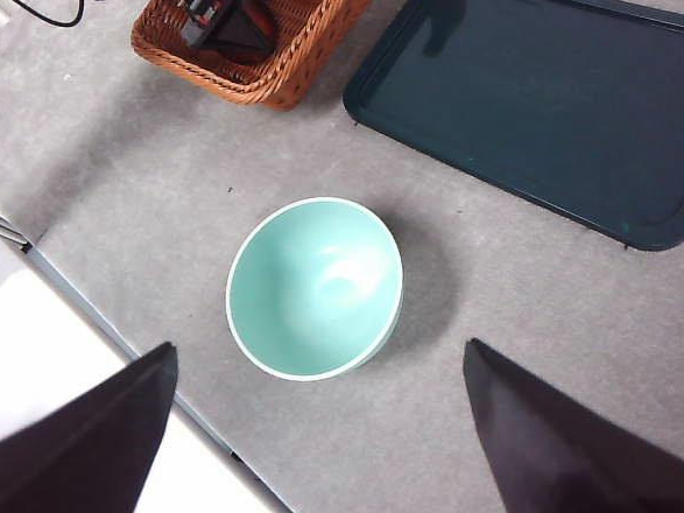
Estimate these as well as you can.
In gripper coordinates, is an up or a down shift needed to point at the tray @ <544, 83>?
up
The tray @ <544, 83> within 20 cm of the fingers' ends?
nope
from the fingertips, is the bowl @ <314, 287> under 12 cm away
nope
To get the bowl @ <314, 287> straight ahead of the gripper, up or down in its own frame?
down
